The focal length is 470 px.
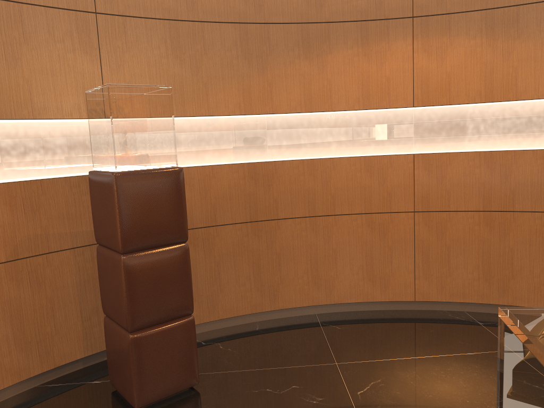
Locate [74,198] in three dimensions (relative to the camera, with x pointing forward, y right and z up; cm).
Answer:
(338, -142, 4)

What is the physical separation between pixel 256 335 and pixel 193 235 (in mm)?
1006

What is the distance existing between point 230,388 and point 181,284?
0.80 m

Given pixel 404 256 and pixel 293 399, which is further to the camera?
pixel 404 256

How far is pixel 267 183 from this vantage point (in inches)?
162

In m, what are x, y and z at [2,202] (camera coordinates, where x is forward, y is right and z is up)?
(3.04, -1.74, 0.01)

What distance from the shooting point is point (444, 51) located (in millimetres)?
3965

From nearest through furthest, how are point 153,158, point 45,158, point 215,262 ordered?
point 153,158
point 45,158
point 215,262

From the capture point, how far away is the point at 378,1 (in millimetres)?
3984

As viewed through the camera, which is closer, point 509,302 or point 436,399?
point 436,399

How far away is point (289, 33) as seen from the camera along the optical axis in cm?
398

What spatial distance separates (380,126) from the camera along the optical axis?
13.6ft

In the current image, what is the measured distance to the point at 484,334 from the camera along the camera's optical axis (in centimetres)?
379

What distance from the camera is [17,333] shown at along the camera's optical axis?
3.15 meters

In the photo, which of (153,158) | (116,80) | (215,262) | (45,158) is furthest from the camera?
(215,262)

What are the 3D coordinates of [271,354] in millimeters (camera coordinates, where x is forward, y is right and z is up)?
(3636, -6, -1158)

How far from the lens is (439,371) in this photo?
128 inches

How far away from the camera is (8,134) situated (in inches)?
120

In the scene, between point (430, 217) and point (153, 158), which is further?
point (430, 217)

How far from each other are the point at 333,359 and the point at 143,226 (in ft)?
5.69

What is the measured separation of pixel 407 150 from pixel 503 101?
33.7 inches

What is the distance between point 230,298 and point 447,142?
7.61ft

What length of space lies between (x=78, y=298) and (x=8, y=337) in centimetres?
50
